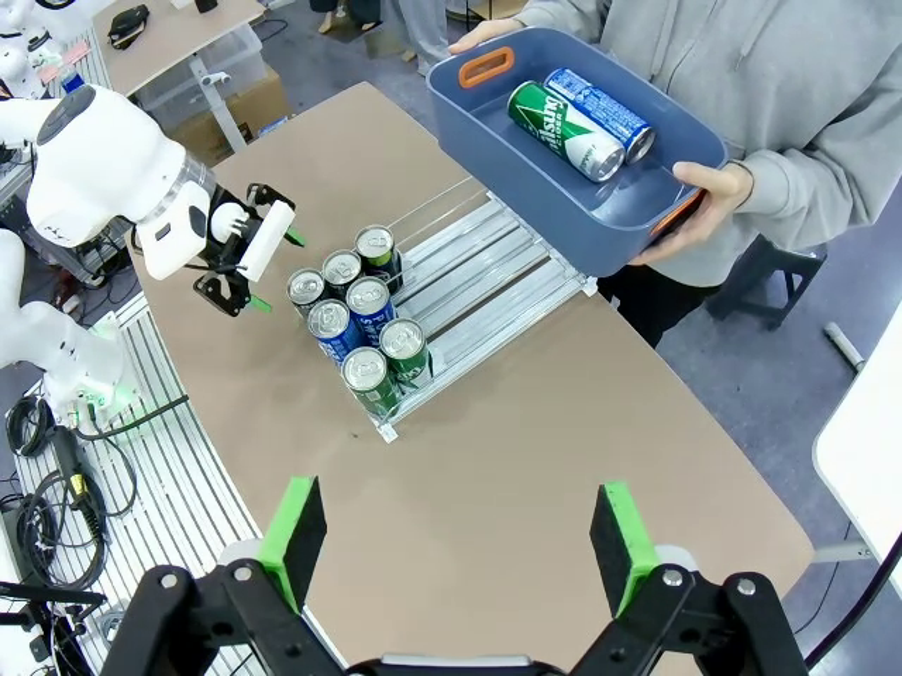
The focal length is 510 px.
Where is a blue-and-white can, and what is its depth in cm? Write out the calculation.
Pixel: (330, 323)
Opposite edges: (319, 340), (351, 319)
Span in pixels = √((351 - 319)² + (340 - 319)²) = 38 px
Actual span ≈ 4.5 cm
Distance = focal length × actual span / span in pixels = 510 × 4.5 / 38 = 60.4 cm
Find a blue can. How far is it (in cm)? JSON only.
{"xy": [609, 113], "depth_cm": 48.5}
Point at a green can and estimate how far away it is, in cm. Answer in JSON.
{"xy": [546, 116], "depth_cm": 50.4}
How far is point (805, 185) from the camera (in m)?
0.425
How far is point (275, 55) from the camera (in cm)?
238.6
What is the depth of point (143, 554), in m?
0.743
